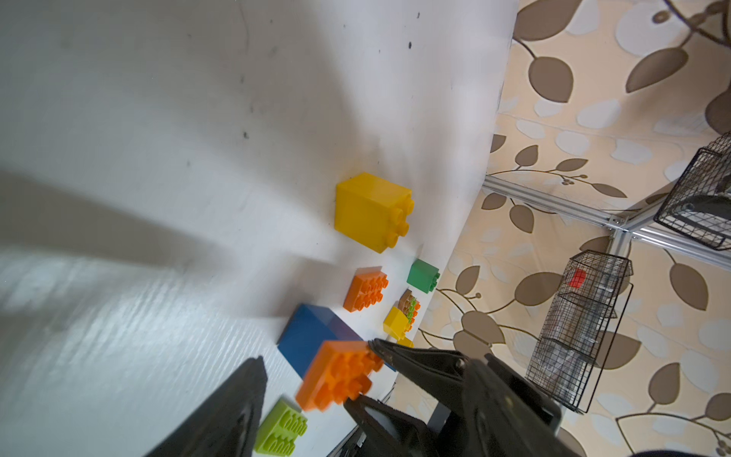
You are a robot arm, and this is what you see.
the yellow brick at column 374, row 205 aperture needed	1.9 inches.
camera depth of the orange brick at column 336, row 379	5.8 inches.
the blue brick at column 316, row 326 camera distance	6.5 inches.
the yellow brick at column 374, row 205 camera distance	5.8 inches.
